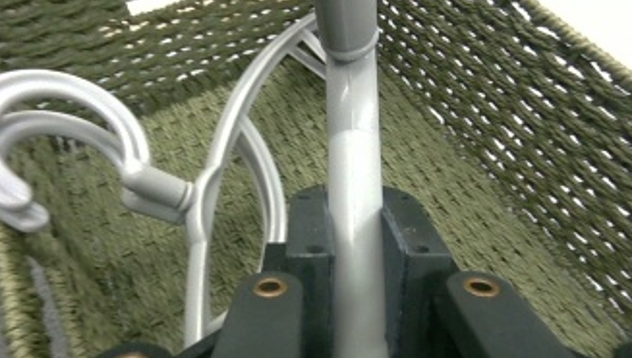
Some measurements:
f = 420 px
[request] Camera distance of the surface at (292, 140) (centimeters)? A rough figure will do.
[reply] 30 centimeters.
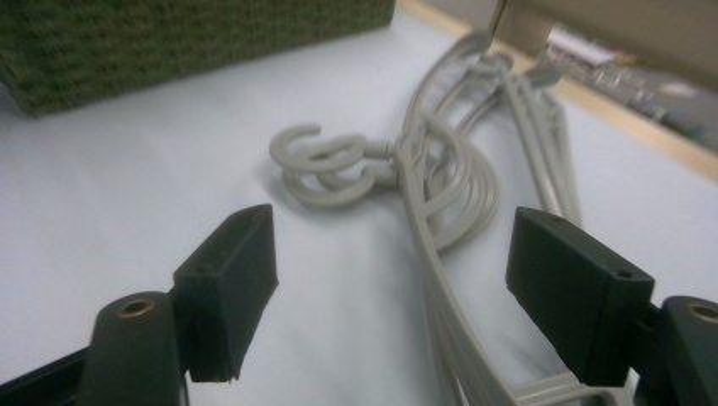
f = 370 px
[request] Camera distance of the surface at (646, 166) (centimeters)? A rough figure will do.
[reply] 32 centimeters.
